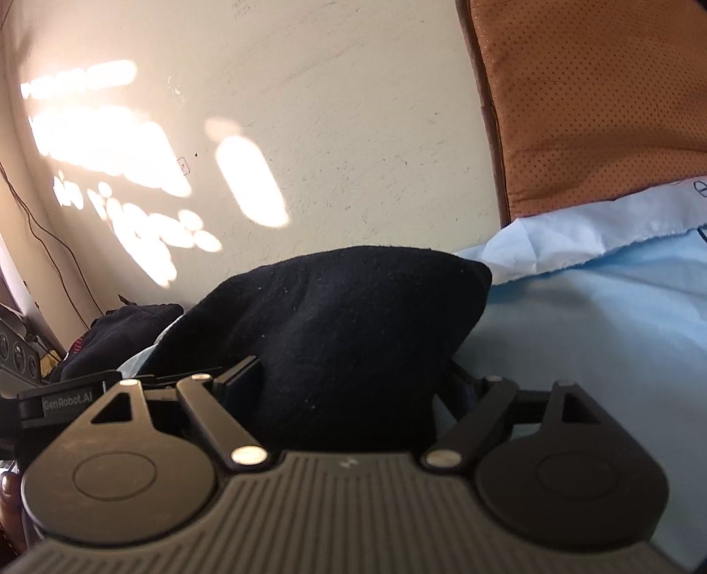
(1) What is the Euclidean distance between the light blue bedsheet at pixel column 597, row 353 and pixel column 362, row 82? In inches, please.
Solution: Around 11 in.
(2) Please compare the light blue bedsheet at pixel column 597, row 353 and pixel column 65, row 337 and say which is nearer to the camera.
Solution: The light blue bedsheet at pixel column 597, row 353.
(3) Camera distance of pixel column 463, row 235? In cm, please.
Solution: Around 30 cm.
